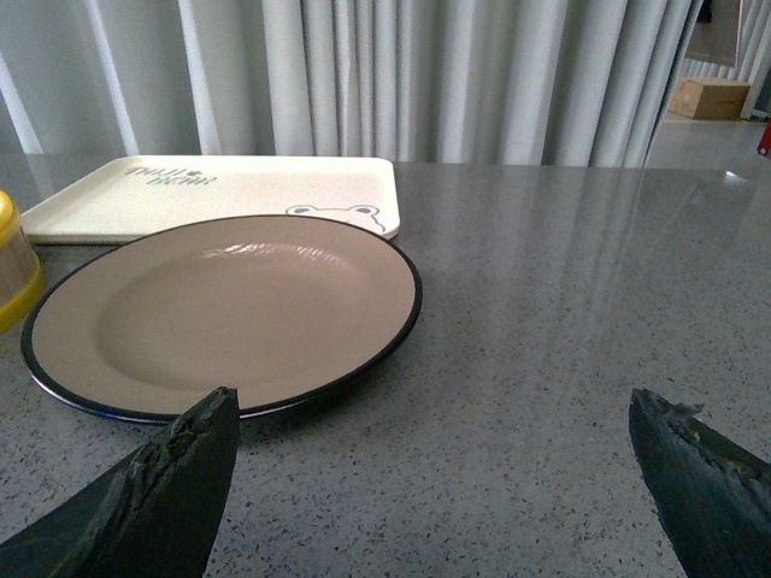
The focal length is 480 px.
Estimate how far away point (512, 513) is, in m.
0.215
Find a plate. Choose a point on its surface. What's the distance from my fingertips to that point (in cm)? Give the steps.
Where the fingertips would meet: at (423, 402), depth ≈ 10.0 cm
Plate: at (230, 318), depth ≈ 32.2 cm
Ahead = object depth − fingertip depth = 32.2 − 10.0 = 22.2 cm
Right of the fingertips ≈ -11.2 cm
Down from the fingertips ≈ -0.7 cm
Straight-line distance = √(ahead² + right² + down²) = √(22.2² + (-11.2)² + (-0.7)²) = 24.9 cm
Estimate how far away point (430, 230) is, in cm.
49.8
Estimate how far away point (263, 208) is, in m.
0.543
